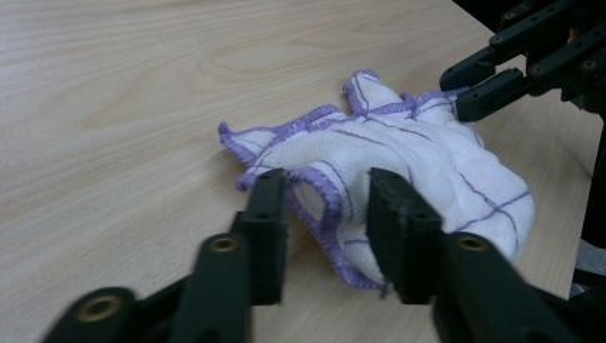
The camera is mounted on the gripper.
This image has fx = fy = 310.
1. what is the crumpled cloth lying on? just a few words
on a wooden table
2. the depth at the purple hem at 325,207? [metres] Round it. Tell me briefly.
Depth: 0.10 m.
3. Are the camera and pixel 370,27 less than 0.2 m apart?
no
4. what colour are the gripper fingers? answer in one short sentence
the gripper fingers are black.
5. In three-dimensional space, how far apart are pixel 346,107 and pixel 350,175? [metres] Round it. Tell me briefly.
Around 0.13 m.
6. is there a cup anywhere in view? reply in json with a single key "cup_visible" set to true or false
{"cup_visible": false}
